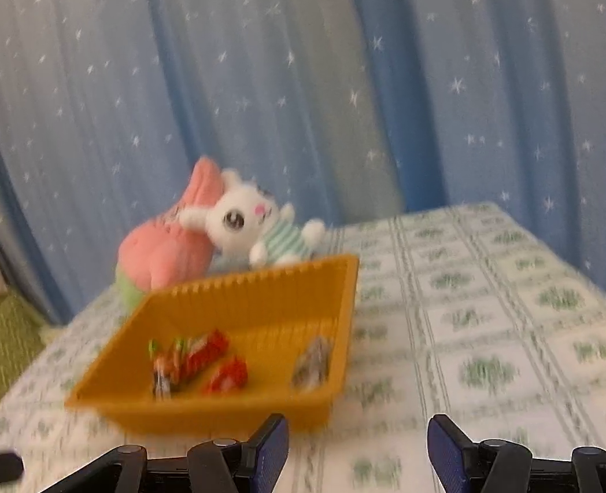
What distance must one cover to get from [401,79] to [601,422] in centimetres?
67.3

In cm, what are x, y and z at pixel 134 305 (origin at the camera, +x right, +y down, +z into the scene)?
(-24.1, 7.6, 57.9)

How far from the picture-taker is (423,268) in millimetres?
537

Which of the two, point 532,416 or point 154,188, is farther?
point 154,188

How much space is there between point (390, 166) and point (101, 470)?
2.308ft

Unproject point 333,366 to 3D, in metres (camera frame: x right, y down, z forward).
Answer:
(0.021, 0.084, 0.296)

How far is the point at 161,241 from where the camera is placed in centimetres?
58.2

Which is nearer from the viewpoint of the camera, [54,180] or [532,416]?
[532,416]

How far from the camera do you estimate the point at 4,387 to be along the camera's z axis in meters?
1.01

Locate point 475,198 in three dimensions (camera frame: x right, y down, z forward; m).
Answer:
(0.320, -0.097, 0.768)

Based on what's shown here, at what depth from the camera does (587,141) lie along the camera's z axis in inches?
25.45

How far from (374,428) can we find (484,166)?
0.59 metres

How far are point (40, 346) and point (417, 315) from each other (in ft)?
4.07

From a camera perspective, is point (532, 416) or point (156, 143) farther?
point (156, 143)

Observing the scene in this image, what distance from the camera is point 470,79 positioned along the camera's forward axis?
68.2 centimetres

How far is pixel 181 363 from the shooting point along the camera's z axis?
16.60 inches

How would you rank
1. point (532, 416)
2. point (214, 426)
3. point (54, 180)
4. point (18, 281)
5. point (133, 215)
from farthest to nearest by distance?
point (18, 281)
point (54, 180)
point (133, 215)
point (214, 426)
point (532, 416)

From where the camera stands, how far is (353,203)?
0.79 m

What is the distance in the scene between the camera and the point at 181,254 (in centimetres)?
56.5

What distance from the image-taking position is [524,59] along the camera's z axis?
658 millimetres

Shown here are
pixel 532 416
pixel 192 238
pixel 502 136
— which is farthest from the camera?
pixel 502 136

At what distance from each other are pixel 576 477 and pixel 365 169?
0.71 m

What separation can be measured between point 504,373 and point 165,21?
0.97m
